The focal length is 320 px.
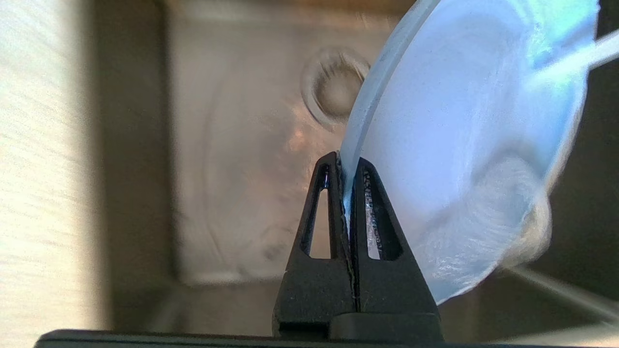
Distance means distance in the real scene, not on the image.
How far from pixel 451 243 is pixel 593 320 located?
29.0cm

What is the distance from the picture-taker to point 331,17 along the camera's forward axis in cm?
41.9

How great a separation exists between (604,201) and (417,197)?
0.299 metres

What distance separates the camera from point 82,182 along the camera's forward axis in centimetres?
20.4

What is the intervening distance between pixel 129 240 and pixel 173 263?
146 millimetres

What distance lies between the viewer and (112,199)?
23.8cm

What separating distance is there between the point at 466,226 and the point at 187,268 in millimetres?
347

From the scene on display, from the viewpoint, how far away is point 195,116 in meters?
0.394

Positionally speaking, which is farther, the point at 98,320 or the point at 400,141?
the point at 98,320

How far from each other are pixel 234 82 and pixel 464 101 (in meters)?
0.307

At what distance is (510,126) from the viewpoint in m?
0.190

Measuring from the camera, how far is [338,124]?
0.438 m

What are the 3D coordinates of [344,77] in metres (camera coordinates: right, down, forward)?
(0.048, -0.137, 0.434)

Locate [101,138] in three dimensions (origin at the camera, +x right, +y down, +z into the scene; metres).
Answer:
(-0.147, -0.027, 0.222)

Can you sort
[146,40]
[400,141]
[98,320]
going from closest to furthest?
[400,141] < [98,320] < [146,40]

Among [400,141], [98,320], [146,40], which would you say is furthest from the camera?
[146,40]

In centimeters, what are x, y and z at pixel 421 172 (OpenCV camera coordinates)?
(5.9, -0.2, 16.7)

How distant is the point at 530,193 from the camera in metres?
0.202

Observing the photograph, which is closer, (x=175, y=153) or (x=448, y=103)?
(x=448, y=103)

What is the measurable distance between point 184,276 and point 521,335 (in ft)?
1.270

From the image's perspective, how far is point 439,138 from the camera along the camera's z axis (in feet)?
0.546

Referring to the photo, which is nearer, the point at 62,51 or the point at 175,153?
the point at 62,51

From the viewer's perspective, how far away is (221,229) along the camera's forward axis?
41.3 centimetres
